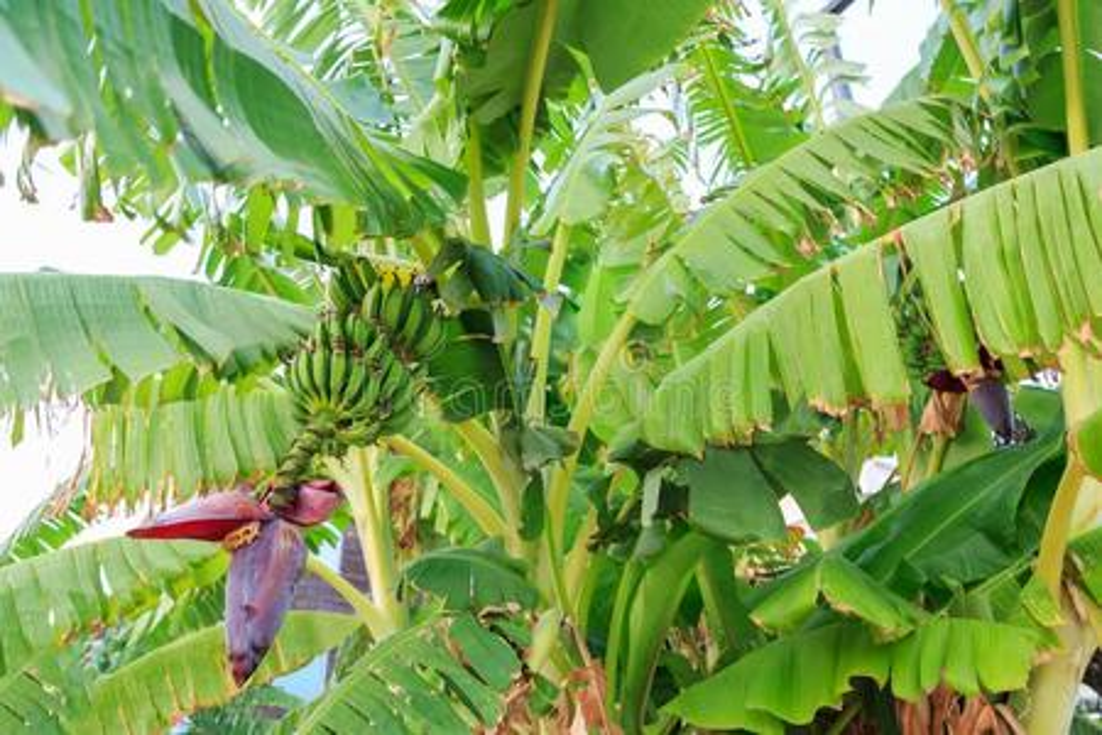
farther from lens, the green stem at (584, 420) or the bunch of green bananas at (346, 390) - the green stem
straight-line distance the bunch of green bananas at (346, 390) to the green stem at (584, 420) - 0.52 m
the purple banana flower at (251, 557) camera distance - 2.37 m
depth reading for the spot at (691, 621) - 2.94 m
